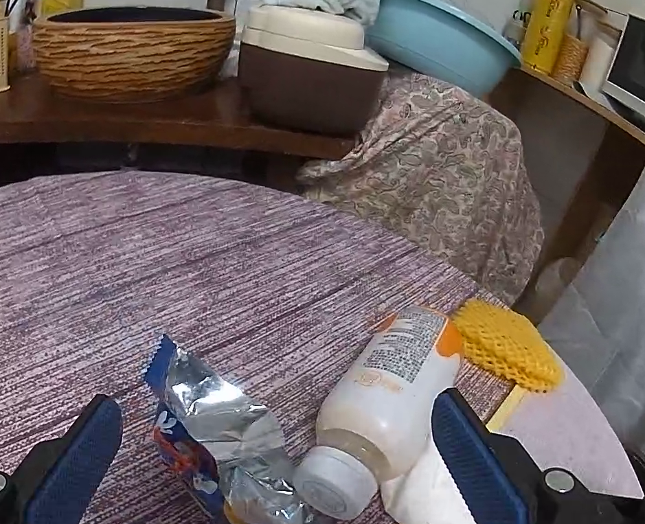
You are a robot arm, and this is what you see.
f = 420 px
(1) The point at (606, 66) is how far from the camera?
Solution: 74.2cm
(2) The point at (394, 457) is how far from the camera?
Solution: 18.9cm
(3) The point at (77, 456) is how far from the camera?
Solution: 7.6cm
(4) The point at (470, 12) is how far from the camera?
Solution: 62.8cm
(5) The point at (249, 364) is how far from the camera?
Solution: 26.6cm
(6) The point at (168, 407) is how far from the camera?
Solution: 16.4cm
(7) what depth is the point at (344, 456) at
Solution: 17.9cm
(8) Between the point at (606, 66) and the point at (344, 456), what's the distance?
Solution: 102.8cm
